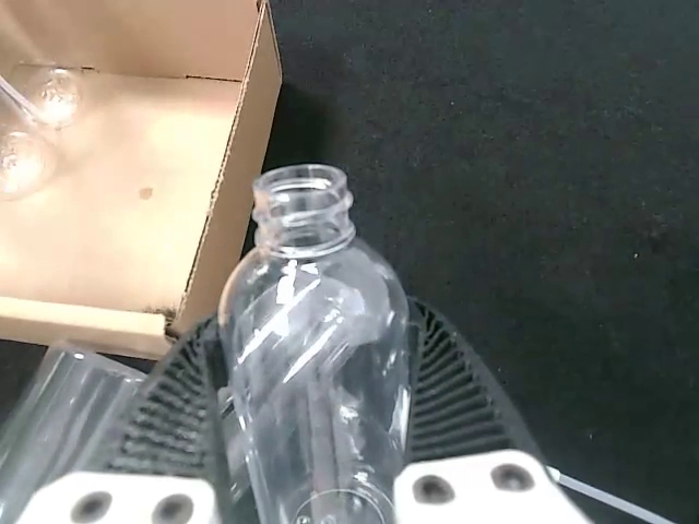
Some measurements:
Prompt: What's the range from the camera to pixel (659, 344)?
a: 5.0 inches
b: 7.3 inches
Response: b

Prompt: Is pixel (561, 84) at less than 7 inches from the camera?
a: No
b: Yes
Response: a

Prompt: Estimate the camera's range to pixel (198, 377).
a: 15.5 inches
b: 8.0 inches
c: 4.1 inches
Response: c

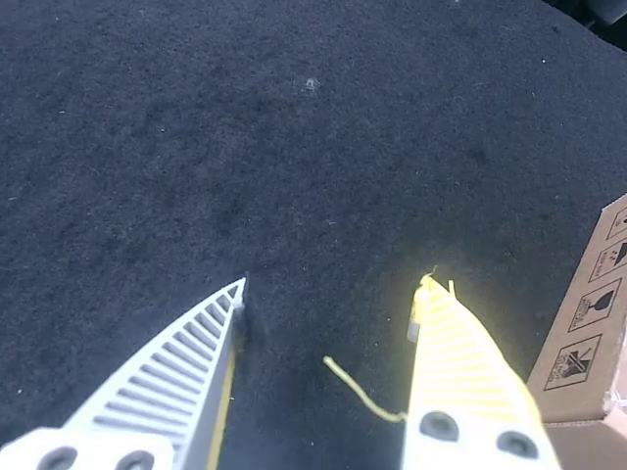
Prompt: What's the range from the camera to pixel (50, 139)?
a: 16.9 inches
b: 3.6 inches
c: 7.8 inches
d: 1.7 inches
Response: c

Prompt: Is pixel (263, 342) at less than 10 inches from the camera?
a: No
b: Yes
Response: b

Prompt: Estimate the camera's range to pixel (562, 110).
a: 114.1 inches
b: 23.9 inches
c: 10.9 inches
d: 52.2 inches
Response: c

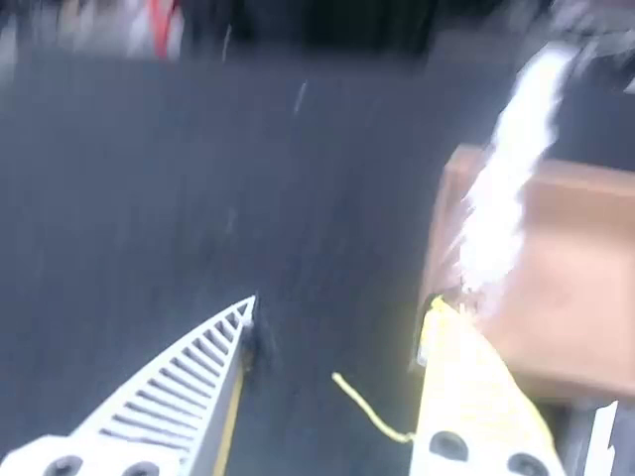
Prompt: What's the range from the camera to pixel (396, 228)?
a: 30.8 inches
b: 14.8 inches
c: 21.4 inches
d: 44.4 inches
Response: b

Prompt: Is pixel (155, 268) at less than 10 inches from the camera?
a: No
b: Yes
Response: a

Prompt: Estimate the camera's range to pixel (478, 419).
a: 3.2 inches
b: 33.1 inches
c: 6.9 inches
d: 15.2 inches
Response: a

